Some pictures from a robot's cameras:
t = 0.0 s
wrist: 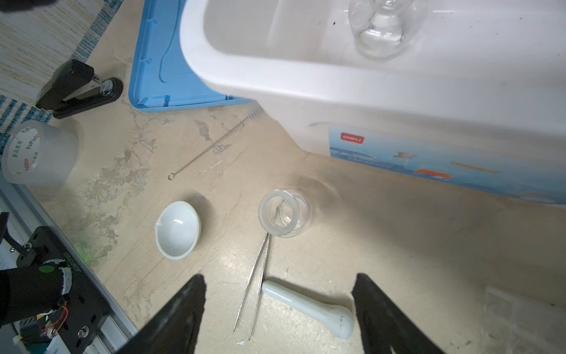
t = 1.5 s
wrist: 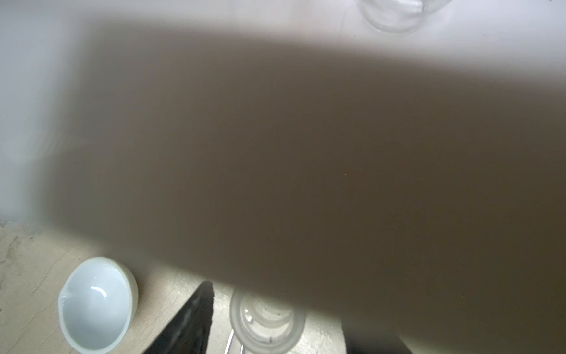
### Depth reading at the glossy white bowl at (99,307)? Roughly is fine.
18 centimeters.

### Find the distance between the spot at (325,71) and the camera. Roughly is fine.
18 centimeters.

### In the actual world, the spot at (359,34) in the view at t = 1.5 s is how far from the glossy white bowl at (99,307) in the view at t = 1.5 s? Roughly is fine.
30 centimeters.

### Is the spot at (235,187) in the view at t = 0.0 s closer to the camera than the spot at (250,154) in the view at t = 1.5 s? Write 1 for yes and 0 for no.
0

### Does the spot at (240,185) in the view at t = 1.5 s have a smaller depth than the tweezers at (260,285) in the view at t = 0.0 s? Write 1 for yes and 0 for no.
1

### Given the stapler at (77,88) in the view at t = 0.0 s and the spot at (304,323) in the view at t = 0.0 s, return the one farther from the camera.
The stapler at (77,88) in the view at t = 0.0 s.

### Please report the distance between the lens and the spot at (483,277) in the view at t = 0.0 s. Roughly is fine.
18 centimeters.

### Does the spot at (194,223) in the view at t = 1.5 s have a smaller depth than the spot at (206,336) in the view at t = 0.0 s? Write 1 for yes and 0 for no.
1

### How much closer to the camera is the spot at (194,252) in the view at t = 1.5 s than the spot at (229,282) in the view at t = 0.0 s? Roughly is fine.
6 centimeters.

